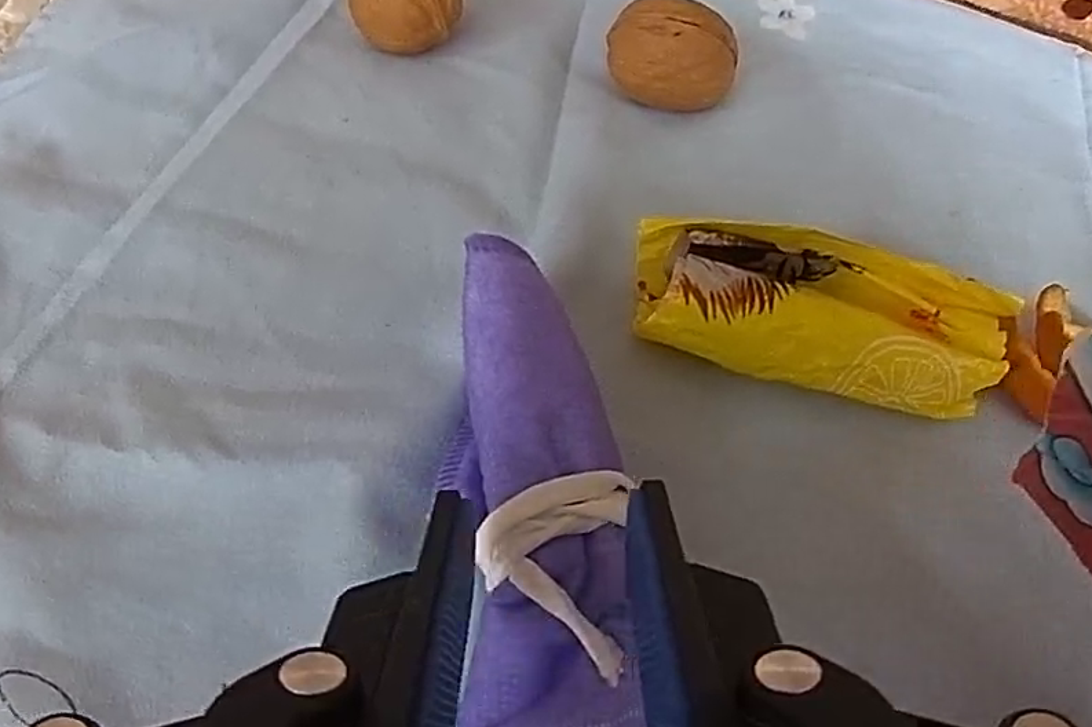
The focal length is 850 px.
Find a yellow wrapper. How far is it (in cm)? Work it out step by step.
Pixel: (778, 303)
Edges: (802, 386), (837, 237)
Apparent span = sqrt((837 - 802)^2 + (386 - 237)^2) = 153 px
Physical span ≈ 3.5 cm
Depth = focal length * physical span / apparent span = 850 * 3.5 / 153 = 19.4 cm
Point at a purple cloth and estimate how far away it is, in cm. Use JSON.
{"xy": [541, 708], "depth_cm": 12.0}
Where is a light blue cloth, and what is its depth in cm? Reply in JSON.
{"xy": [120, 390], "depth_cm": 16.8}
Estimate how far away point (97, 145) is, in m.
0.21
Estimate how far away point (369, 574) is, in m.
0.15
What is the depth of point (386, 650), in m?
0.09
